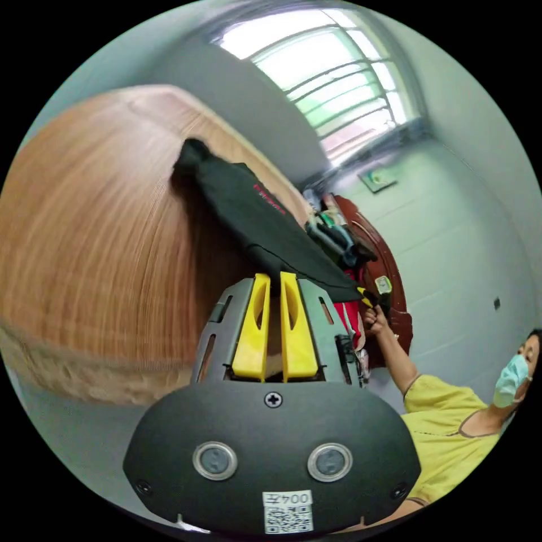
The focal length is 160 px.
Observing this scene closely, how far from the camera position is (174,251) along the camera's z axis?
12.49 inches

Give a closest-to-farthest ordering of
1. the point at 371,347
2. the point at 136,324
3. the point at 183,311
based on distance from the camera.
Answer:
the point at 136,324 → the point at 183,311 → the point at 371,347

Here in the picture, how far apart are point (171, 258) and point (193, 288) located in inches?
3.25

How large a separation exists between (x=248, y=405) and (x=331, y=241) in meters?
1.32

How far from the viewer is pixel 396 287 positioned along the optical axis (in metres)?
1.55

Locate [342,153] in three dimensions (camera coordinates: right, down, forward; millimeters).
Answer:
(1302, -2263, 2283)

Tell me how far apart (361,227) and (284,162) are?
159.0cm

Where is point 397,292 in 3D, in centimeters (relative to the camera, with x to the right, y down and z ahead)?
(145.4, 19.7, 153.0)

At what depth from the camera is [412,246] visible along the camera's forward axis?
159.8 cm

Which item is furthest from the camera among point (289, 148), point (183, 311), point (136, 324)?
point (289, 148)

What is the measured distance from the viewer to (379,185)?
2067 mm

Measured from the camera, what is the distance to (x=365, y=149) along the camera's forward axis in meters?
2.00

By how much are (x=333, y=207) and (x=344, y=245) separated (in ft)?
4.36

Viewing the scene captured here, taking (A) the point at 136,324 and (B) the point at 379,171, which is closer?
(A) the point at 136,324

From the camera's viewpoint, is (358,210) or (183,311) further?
(358,210)

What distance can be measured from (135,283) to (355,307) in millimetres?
1621

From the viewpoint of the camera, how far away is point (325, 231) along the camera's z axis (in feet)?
4.00

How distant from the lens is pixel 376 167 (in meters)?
2.14

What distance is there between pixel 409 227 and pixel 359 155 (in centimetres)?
159.3

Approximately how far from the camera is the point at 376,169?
84.09 inches

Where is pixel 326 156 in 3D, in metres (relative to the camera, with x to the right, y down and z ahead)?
(0.926, -2.063, 2.208)

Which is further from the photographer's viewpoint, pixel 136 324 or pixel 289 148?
pixel 289 148

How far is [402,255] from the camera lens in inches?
65.77
